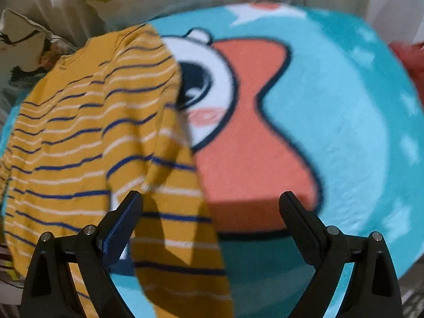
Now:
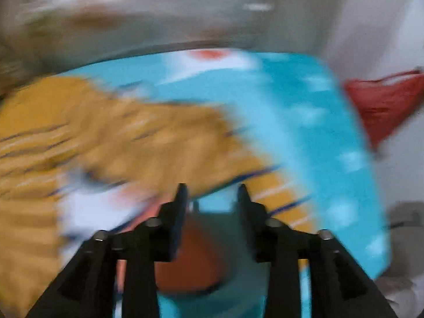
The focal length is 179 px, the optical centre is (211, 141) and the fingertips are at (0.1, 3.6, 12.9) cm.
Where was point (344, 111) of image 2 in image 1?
[396, 63]
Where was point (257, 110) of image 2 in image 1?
[320, 49]
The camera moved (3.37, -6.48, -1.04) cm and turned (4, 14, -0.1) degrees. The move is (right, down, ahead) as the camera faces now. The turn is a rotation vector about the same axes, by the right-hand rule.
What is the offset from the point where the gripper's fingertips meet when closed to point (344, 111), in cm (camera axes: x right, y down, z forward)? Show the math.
Match in image 1: (396, 63)
Lens distortion: too large to triangulate
Depth by eye ≈ 23.9 cm
Right of the camera ≈ 22.6 cm
Down from the camera ≈ -5.1 cm
From the fingertips = (right, down, depth) − fingertips = (22.6, -5.1, 23.9) − (0.1, 3.6, 12.9) = (22.5, -8.7, 11.0) cm
Between the fingers? no
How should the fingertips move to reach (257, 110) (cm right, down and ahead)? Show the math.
Match in image 1: (320, 49)
Lens distortion: too large to triangulate
Depth by eye ≈ 22.0 cm
Right of the camera ≈ 5.8 cm
Down from the camera ≈ -3.9 cm
From the fingertips = (right, down, depth) − fingertips = (5.8, -3.9, 22.0) − (0.1, 3.6, 12.9) = (5.7, -7.5, 9.1) cm
Between the fingers? no
